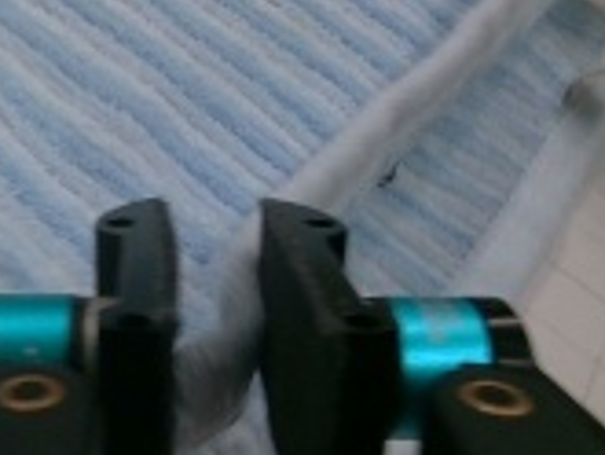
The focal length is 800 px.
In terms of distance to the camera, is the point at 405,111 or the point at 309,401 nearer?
the point at 309,401

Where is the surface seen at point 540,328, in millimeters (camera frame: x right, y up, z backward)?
(51, -22, -189)

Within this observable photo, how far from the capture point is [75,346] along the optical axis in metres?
0.078

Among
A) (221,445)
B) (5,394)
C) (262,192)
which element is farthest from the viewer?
(262,192)

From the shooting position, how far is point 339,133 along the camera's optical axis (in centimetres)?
18.8

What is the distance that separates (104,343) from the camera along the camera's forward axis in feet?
0.243

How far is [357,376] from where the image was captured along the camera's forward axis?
80 mm

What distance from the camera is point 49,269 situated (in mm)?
135

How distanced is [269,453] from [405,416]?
0.047 m

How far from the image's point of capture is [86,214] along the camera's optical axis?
0.152 m

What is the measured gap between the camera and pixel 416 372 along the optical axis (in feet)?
0.271

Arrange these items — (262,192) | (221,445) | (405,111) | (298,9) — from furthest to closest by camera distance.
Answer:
1. (298,9)
2. (405,111)
3. (262,192)
4. (221,445)

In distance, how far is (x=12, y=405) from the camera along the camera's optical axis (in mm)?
63

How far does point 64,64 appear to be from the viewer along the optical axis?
6.95 inches

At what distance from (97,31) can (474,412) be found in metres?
0.147

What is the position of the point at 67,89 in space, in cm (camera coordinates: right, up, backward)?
(-5.2, 3.1, -17.2)

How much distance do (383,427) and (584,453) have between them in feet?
0.062

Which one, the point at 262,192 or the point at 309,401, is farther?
the point at 262,192

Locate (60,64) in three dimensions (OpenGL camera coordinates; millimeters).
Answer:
(-55, 38, -176)

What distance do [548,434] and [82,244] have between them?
9.7 cm

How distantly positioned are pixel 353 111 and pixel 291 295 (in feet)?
0.383

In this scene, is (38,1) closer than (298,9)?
Yes

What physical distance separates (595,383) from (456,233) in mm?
43
